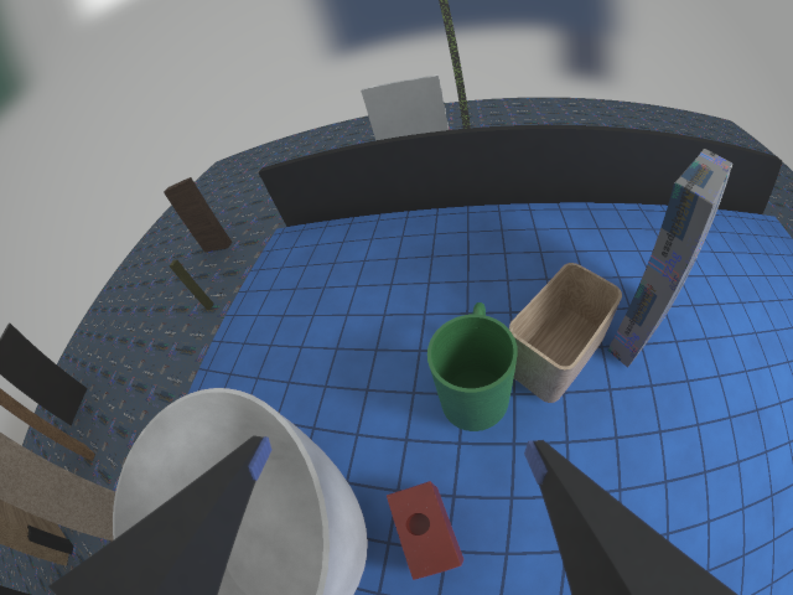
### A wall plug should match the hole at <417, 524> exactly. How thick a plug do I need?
0.7 inches

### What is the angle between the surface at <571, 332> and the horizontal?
0 deg

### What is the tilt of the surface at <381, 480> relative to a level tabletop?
0 deg

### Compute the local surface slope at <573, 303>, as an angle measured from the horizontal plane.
89 deg

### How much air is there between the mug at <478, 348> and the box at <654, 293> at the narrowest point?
4.8 inches

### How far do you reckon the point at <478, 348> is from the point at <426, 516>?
6.0 inches

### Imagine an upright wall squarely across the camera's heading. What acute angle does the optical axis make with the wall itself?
43 deg

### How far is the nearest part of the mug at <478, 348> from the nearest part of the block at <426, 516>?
2.4 inches

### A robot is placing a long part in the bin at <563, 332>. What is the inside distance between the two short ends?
4.2 inches

